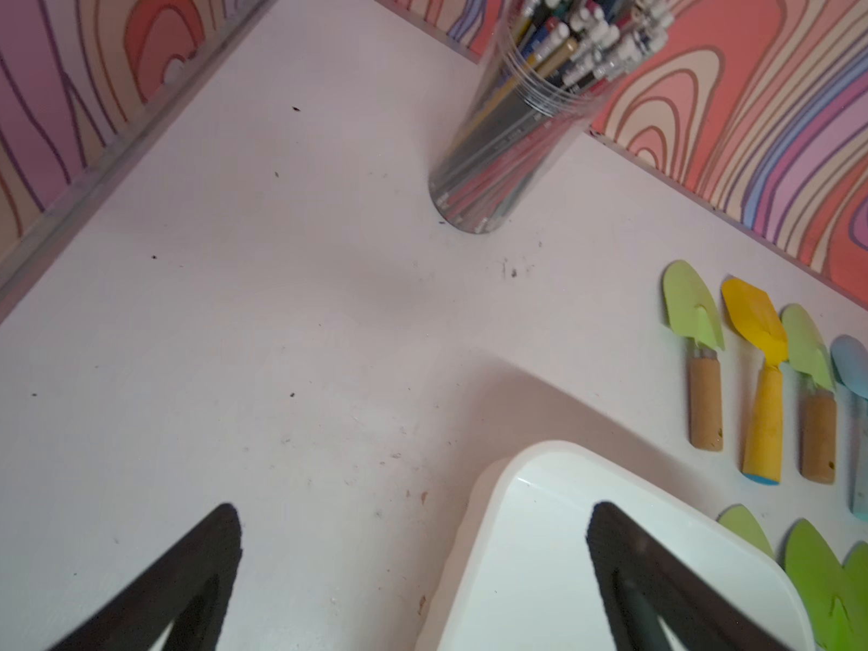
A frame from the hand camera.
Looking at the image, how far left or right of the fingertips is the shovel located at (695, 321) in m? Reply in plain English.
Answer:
The lateral move that lines the hand up with the shovel located at (695, 321) is 0.28 meters to the right.
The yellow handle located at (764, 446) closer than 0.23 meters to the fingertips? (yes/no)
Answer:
no
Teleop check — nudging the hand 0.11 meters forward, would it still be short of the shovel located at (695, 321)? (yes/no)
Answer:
yes
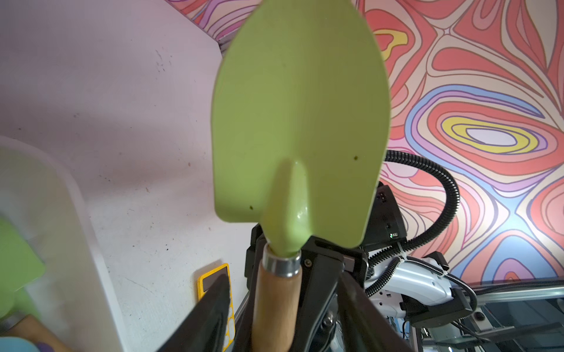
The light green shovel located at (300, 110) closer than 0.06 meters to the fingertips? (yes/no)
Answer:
no
